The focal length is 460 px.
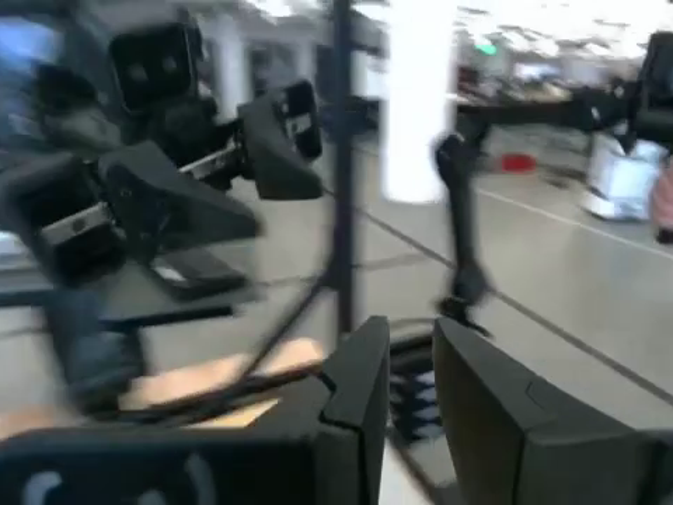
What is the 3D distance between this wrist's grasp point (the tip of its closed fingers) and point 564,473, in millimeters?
63

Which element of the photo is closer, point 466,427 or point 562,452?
point 562,452

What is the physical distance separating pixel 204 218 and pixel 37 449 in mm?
196

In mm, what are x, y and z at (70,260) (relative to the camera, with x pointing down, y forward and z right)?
(4, 222, -124)

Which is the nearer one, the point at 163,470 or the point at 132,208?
the point at 163,470

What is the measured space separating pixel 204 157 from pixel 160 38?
63mm

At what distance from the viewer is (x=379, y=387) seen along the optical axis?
73 millimetres

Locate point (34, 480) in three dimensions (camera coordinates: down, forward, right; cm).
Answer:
(1.8, 3.8, -2.4)

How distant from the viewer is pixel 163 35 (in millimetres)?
244

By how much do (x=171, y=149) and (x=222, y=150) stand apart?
27 mm

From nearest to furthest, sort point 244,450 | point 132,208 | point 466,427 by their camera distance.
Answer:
point 244,450 < point 466,427 < point 132,208

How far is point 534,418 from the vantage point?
0.191 feet

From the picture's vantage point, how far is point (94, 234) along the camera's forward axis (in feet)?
0.74

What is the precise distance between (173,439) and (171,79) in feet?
0.84

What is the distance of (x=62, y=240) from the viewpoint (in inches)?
8.60

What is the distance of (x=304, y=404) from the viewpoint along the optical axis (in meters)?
0.06

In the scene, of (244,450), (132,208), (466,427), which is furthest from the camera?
(132,208)

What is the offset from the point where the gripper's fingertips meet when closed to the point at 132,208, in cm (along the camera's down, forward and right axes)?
(-4.1, 11.6, -11.5)

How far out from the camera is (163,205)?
0.22 metres

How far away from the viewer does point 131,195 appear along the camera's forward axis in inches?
8.71

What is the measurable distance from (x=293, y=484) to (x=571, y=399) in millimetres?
47

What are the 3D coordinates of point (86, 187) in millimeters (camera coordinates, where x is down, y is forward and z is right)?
(-30, 219, -116)

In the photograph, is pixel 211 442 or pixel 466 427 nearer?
pixel 211 442

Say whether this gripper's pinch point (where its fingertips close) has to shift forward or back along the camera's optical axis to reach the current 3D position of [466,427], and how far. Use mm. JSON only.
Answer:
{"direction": "back", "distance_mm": 31}

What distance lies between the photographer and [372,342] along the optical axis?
89mm

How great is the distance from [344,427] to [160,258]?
203 mm
